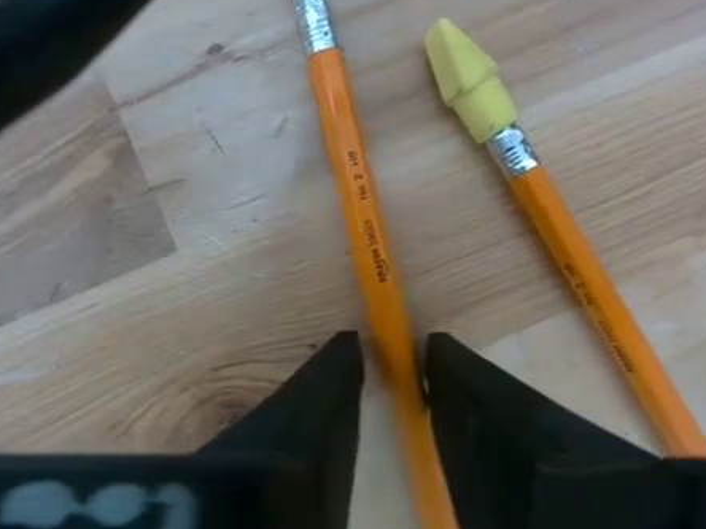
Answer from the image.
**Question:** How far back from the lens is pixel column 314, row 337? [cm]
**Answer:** I'd say 9.2 centimeters.

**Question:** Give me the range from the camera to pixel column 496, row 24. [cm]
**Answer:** Its depth is about 9.1 centimeters.

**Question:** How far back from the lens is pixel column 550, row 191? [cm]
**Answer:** Roughly 8.9 centimeters from the viewpoint.

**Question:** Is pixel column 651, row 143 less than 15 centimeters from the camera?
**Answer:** Yes.

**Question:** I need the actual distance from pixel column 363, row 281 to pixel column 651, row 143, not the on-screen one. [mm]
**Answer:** 57 millimeters or so.

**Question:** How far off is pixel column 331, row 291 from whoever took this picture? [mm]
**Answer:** It's 92 millimeters away.

